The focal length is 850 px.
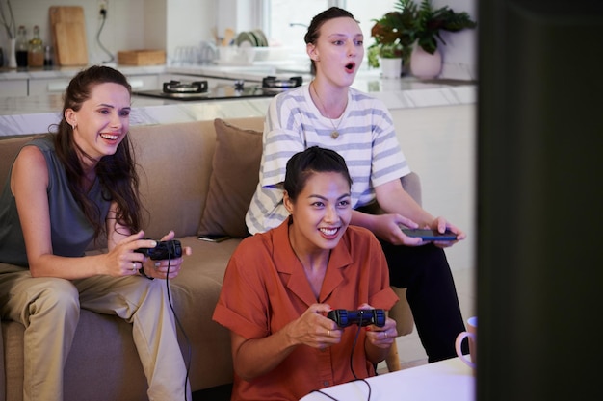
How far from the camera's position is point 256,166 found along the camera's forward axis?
9.17 feet

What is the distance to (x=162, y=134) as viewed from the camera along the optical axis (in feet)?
9.22

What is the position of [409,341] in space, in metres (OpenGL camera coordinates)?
(0.41, -0.53, -3.18)

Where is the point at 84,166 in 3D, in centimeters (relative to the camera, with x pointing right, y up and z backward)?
(-55, 9, -216)

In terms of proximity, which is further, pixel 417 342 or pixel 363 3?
pixel 363 3

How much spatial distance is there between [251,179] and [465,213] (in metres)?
1.53

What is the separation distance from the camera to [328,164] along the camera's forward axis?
194cm

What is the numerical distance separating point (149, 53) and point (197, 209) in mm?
3023

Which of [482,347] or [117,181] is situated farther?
[117,181]

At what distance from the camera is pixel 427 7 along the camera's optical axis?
4.30m

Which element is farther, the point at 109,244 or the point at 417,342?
the point at 417,342

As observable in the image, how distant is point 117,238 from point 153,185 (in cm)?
51

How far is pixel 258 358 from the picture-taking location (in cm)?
173

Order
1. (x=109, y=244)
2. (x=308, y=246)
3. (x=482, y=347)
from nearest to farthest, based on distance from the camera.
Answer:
(x=482, y=347), (x=308, y=246), (x=109, y=244)

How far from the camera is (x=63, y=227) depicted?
2.13 metres

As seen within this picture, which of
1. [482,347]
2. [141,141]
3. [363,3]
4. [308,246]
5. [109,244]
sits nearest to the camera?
[482,347]

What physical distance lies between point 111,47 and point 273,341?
471 centimetres

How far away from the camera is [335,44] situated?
8.36ft

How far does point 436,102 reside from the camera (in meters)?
3.80

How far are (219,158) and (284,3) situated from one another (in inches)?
124

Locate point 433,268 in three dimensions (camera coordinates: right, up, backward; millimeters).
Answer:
(373, -193, -2395)

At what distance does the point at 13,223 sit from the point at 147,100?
146 centimetres

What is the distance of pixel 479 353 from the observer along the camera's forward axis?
21 cm
